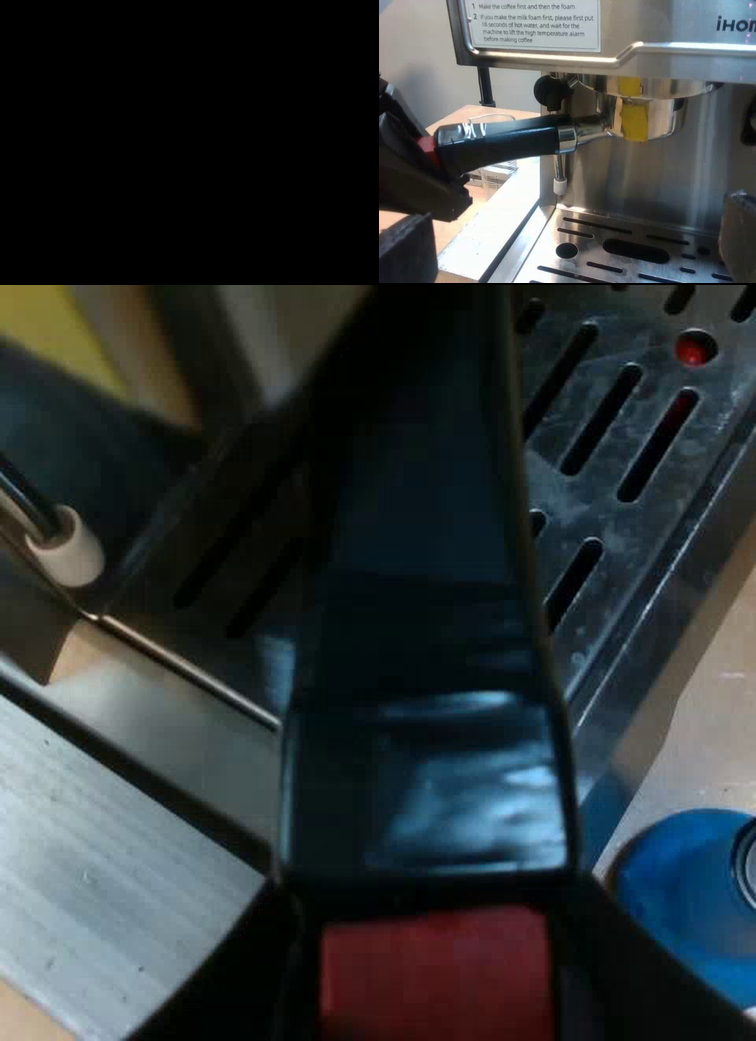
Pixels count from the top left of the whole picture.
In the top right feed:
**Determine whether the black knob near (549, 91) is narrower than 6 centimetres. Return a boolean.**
true

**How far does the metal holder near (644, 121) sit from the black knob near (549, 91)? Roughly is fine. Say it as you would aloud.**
ten centimetres

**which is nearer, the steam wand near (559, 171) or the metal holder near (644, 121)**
the metal holder

